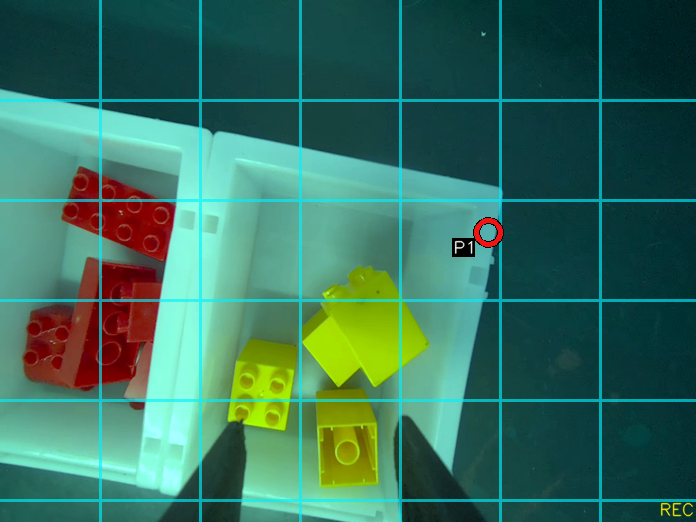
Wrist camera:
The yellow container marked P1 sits 13.1 centimeters from the camera.
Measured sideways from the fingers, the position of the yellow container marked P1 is 7.5 centimeters right.
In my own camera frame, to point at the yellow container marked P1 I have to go up.
